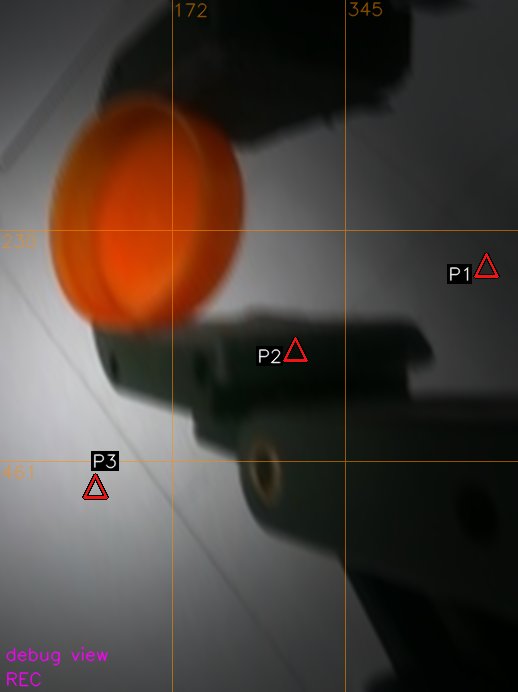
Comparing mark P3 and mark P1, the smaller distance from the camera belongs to mark P1.
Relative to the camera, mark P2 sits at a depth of 8.3 cm.
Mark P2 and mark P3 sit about 12.0 cm from each other.
